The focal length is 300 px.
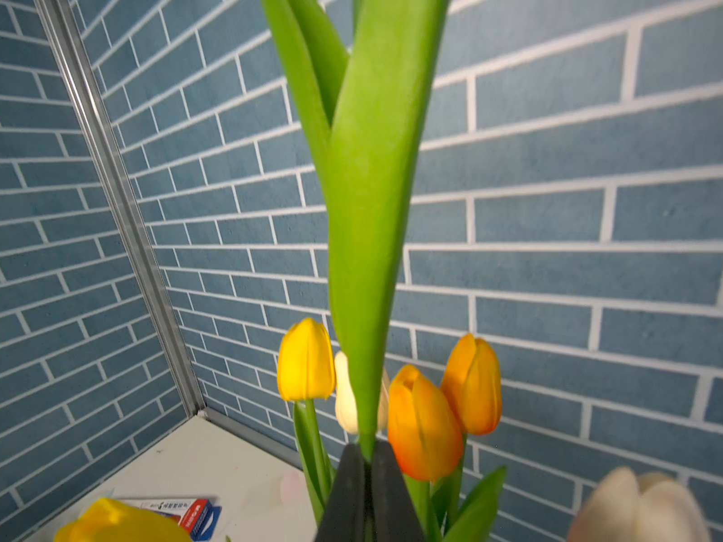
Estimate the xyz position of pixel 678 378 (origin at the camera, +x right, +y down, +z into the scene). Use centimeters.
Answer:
(22.5, 7.1, 21.5)

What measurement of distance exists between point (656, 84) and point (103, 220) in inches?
29.18

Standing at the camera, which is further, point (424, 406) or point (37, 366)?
point (37, 366)

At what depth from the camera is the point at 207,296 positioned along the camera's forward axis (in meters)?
0.544

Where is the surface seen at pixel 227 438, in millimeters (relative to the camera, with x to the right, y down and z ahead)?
(-257, 302, 575)

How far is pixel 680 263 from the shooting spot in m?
0.198

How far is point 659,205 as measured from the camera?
0.196 meters

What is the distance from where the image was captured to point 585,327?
0.778 feet

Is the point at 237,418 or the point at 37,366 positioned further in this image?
the point at 237,418

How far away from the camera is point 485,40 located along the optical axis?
220mm

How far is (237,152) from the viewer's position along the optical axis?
0.392m

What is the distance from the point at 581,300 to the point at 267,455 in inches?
20.80

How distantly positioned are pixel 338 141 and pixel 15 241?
65.9 cm

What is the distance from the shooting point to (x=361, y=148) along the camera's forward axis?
6.1 cm

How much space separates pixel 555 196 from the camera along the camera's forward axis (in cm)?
22.4

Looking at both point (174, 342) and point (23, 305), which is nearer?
point (23, 305)

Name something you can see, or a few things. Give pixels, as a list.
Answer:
- pink tulip (368,235)

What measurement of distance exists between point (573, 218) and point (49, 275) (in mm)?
720
